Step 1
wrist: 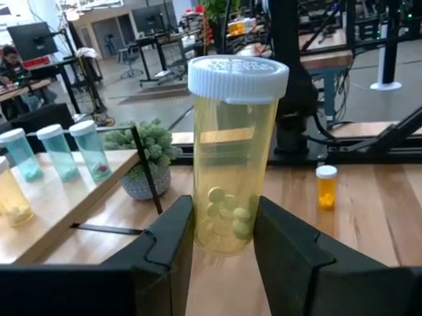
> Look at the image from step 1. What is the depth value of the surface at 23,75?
3517 mm
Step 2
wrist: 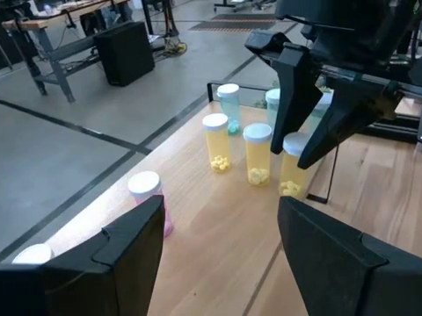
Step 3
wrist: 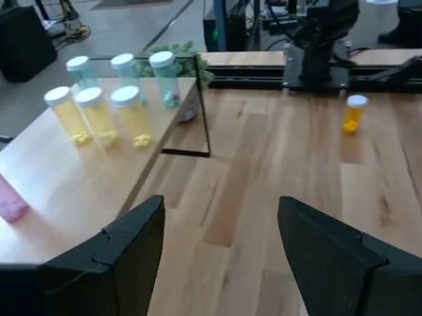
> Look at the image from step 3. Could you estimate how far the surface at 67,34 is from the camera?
3548 mm
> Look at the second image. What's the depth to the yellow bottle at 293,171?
270 mm
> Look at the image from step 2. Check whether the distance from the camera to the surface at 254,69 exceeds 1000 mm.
Yes
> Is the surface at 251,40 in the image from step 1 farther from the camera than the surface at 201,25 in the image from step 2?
No
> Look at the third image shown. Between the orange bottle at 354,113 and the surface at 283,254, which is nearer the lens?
The surface at 283,254
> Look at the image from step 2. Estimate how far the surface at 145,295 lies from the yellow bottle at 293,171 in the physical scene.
215 mm
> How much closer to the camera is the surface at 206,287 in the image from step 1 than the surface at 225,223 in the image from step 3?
56 mm
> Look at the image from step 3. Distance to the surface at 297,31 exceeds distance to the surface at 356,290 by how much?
470 mm
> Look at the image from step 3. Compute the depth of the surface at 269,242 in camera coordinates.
362 mm
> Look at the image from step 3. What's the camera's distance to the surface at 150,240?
82 mm
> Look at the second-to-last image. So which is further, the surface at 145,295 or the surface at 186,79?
The surface at 186,79
